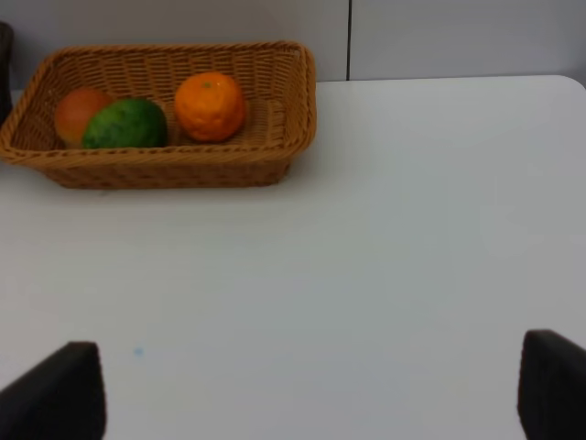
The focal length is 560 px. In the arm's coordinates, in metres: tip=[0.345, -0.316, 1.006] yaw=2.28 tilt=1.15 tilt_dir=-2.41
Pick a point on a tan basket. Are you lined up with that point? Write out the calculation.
Tan basket: pixel (175, 165)
Spot straight below the gripper: below the image
Gap right in the image ≈ -0.111 m
Gap up in the image ≈ 0.327 m
Image right, in the arm's axes = (cos(yaw), sin(yaw)) = (cos(2.28), sin(2.28)) = (-0.651, 0.759)
Image up, in the arm's axes = (-sin(yaw), cos(yaw)) = (-0.759, -0.651)
Move = gap right · image right + gap up · image up = -0.111 · (-0.651, 0.759) + 0.327 · (-0.759, -0.651) = (-0.176, -0.297) m
Target = tip + move = (0.345, -0.316) + (-0.176, -0.297) = (0.169, -0.613) m
Distance to move = √((-0.176)² + (-0.297)²) = 0.345 m
Lined up (within 0.02 m)? 0.345 ≥ 0.02, so no
